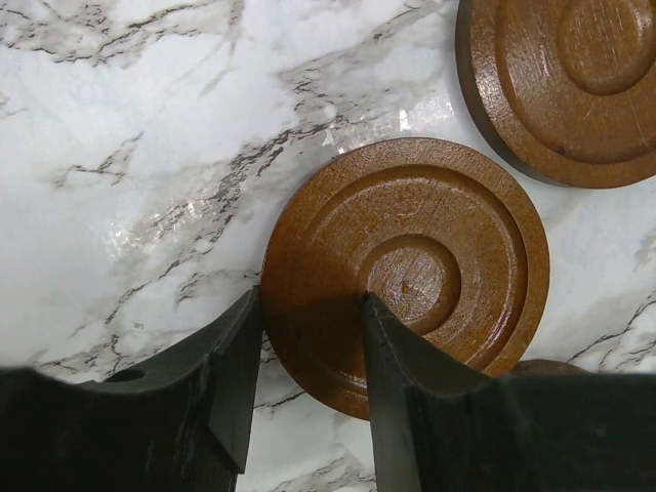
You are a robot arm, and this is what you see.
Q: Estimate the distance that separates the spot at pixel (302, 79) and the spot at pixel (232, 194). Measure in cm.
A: 4.7 cm
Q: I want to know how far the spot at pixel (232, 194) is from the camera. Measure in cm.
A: About 14.4 cm.
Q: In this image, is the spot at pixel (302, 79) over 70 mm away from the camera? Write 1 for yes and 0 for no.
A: 1
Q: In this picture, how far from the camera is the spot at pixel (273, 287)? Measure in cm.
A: It's roughly 14.3 cm from the lens.
